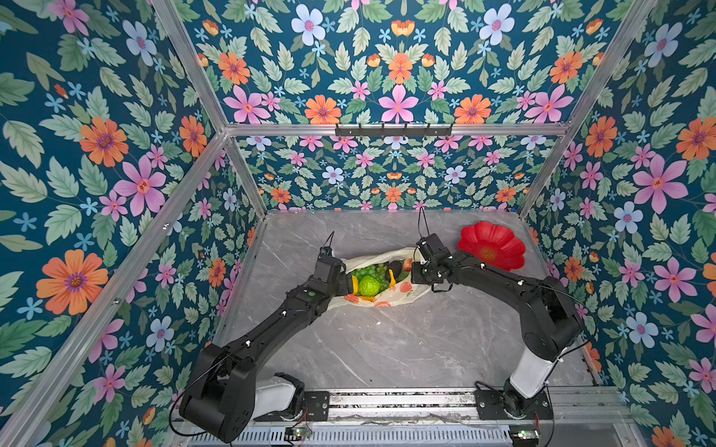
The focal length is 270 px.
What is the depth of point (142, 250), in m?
0.612
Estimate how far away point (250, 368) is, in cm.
42.5
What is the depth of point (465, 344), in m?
0.872
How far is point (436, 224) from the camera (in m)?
1.191
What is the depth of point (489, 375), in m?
0.810
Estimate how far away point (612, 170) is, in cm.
79.9
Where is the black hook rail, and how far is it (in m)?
(383, 132), 0.944 m
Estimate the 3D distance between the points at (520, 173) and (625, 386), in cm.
77.5
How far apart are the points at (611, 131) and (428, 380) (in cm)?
90.8
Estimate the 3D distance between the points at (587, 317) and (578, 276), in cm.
13.6
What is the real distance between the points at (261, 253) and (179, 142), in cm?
48.0
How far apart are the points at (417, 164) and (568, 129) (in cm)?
52.5
